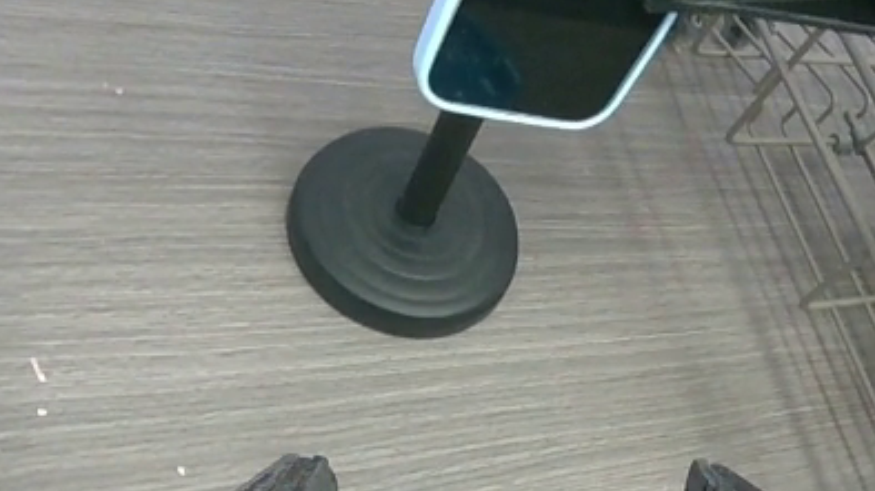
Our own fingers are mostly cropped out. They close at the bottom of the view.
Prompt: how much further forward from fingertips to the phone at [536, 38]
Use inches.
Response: 6.7 inches

